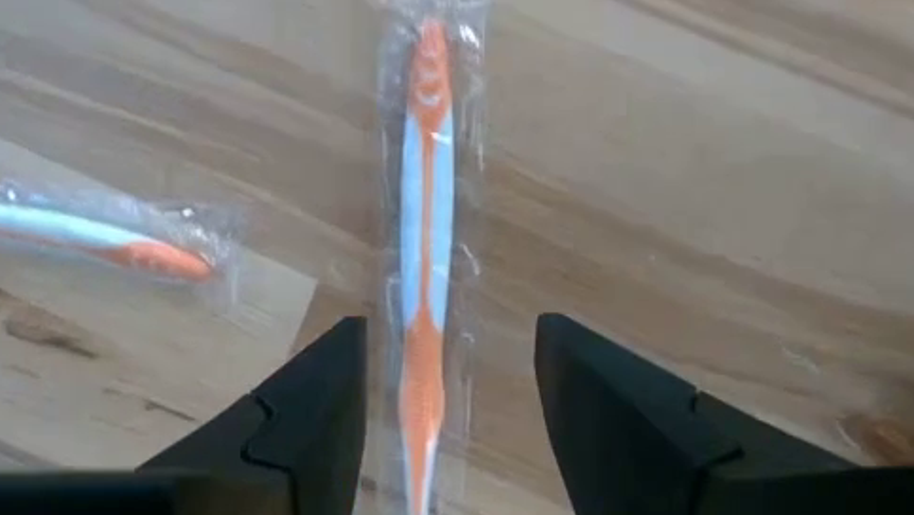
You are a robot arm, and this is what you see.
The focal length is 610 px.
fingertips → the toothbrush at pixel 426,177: 7 cm
